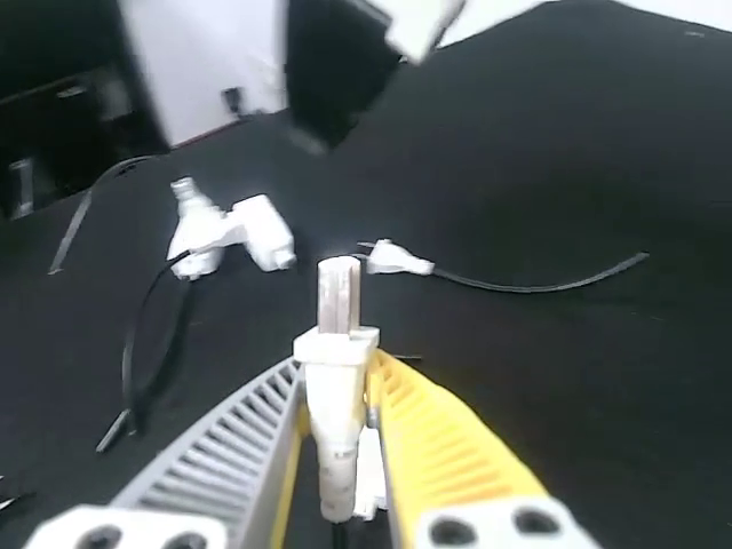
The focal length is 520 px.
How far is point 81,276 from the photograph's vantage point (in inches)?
14.85

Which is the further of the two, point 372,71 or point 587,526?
point 587,526

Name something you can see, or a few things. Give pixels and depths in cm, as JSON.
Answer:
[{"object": "white two-prong plug", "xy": [334, 395], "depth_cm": 11.5}]

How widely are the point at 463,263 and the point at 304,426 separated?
25.3 centimetres

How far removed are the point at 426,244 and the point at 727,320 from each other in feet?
0.605

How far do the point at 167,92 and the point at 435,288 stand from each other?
48.64 inches

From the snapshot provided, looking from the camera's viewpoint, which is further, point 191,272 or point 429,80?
point 429,80

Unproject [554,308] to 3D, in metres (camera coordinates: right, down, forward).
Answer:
(0.123, 0.025, 0.320)

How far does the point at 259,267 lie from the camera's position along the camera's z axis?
365 millimetres

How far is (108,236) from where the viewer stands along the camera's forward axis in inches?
16.02

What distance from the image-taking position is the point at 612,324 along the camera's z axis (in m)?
0.308

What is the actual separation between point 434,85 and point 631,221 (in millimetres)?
253

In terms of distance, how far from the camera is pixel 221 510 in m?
0.077

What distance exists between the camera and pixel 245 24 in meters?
1.288

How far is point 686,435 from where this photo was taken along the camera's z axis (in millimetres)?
256

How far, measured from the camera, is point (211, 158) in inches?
18.55

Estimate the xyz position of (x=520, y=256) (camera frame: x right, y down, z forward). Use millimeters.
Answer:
(113, -8, 352)
